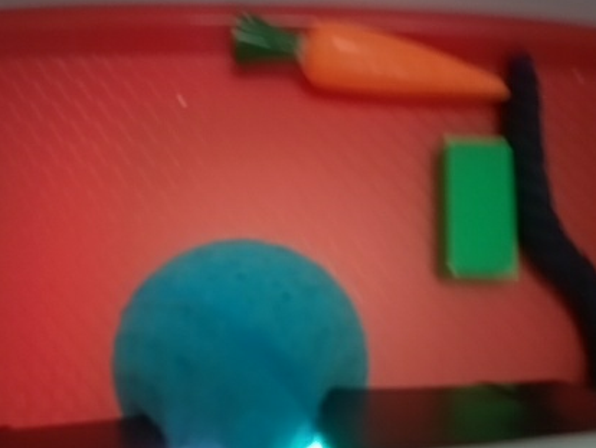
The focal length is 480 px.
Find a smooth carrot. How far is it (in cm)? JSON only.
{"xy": [343, 56], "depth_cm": 20.5}
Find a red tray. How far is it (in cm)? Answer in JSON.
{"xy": [48, 153], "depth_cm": 22.4}
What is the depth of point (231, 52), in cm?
22.2
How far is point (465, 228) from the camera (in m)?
0.196
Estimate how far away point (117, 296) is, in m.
0.213
